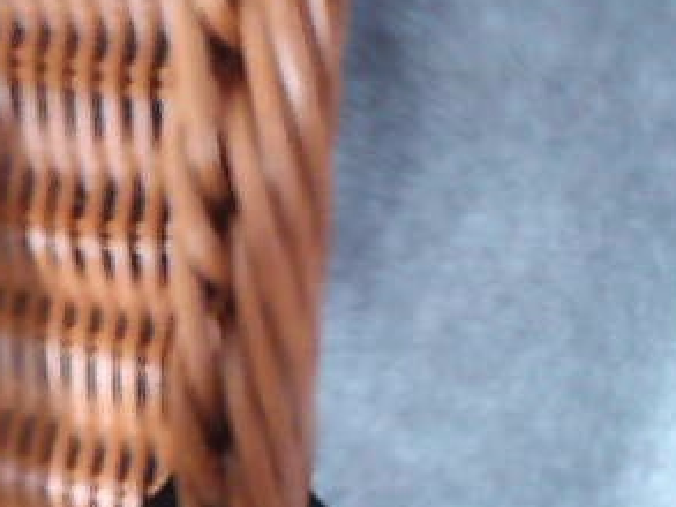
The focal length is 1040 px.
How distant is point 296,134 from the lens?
9.2cm

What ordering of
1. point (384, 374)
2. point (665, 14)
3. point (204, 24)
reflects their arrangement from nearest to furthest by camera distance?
point (204, 24) → point (665, 14) → point (384, 374)

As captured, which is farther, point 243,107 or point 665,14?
point 665,14

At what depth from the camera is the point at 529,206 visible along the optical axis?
0.160 m

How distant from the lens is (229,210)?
96 millimetres

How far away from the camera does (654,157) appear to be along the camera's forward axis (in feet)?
0.504

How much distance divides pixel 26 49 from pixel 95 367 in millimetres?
50

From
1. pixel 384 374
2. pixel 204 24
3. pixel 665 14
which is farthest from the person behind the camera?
pixel 384 374

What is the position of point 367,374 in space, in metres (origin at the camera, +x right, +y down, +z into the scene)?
(0.005, 0.020, 0.174)

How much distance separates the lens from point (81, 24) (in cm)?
15.4

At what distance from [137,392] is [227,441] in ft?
0.210

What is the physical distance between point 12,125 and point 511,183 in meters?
0.077

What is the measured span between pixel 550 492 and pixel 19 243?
0.093m

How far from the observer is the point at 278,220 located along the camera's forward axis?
0.094 metres

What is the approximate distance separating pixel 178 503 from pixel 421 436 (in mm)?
71

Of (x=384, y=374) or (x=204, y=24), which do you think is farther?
(x=384, y=374)

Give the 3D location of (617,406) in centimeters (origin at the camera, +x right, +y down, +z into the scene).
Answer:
(4.2, 2.3, 16.1)

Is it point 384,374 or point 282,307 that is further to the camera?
point 384,374

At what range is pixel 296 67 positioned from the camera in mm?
91

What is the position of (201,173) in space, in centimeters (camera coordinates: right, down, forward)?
(-1.3, -0.7, 9.5)

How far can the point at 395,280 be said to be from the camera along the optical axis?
169 millimetres

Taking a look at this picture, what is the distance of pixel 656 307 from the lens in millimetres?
157
